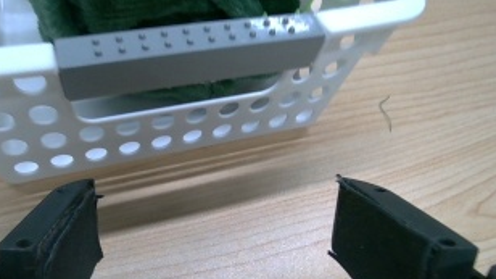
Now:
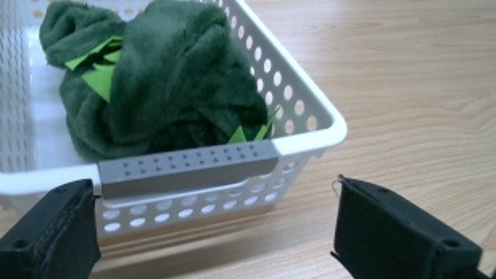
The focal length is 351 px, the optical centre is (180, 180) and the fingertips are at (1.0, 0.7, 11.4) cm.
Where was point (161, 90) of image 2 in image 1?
out of view
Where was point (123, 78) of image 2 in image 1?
out of view
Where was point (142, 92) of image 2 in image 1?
out of view
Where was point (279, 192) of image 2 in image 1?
[314, 110]
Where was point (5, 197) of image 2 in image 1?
out of view
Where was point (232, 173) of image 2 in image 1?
[257, 59]
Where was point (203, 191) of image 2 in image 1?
[215, 100]
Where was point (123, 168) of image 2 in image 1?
[91, 47]
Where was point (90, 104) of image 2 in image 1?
out of view
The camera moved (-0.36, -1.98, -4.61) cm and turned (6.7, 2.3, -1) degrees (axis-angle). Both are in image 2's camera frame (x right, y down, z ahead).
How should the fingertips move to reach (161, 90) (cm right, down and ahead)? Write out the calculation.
Same point in image 1: out of view, so can't triangulate
Depth by eye ≈ 16.4 cm
Right of the camera = (x − centre x) × depth / focal length = (161 − 180) × 16.4 / 351 = -0.9 cm
Down from the camera = (y − centre y) × depth / focal length = (90 − 180) × 16.4 / 351 = -4.2 cm
From the fingertips = (right, down, depth) − fingertips = (-0.9, -4.2, 16.4) − (1.0, 0.7, 11.4) = (-1.9, -4.9, 5.0) cm
Would the fingertips close on that exact spot? no
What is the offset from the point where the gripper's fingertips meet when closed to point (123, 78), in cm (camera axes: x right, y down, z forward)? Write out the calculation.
Same point in image 1: out of view, so can't triangulate
Depth by eye ≈ 16.2 cm
Right of the camera = (x − centre x) × depth / focal length = (123 − 180) × 16.2 / 351 = -2.6 cm
Down from the camera = (y − centre y) × depth / focal length = (78 − 180) × 16.2 / 351 = -4.7 cm
From the fingertips = (right, down, depth) − fingertips = (-2.6, -4.7, 16.2) − (1.0, 0.7, 11.4) = (-3.6, -5.4, 4.8) cm
Would the fingertips close on that exact spot? no
